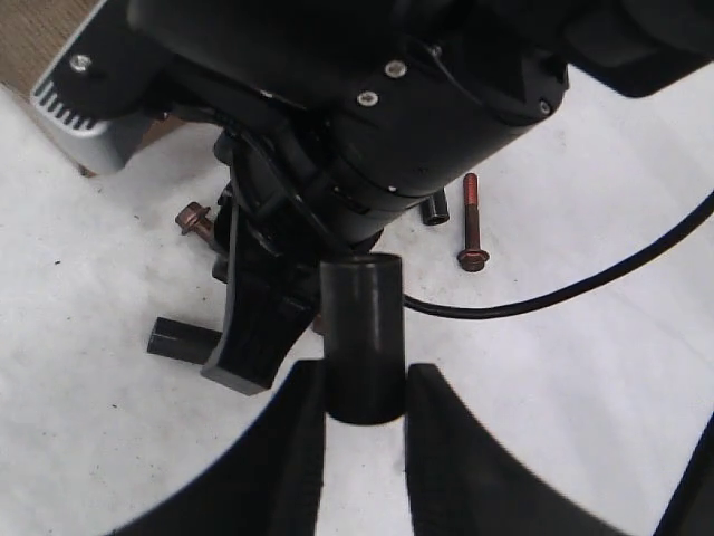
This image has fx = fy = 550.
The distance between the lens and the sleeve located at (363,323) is 11.4cm.
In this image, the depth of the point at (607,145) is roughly 46.6cm.
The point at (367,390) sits 11.4cm from the camera.
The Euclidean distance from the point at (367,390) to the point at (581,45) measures 8.9cm.
